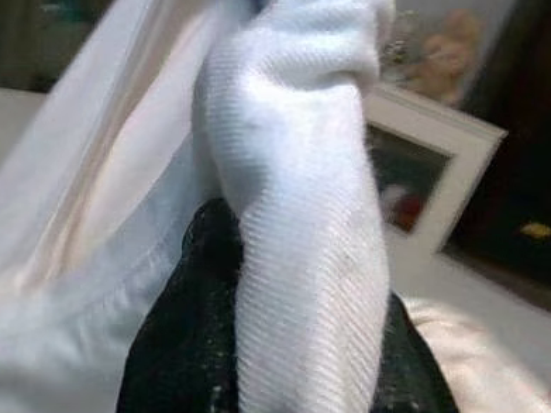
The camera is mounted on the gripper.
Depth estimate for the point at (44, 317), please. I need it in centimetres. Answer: Looks like 12.3 centimetres.
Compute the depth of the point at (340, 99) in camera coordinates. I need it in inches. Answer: Depth: 2.9 inches.
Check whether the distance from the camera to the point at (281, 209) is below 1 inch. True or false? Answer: false
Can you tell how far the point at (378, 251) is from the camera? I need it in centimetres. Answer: The point at (378, 251) sits about 6.4 centimetres away.
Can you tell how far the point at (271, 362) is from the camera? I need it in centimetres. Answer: 6.0 centimetres.
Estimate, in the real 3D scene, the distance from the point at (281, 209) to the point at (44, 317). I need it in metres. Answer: Roughly 0.081 metres.
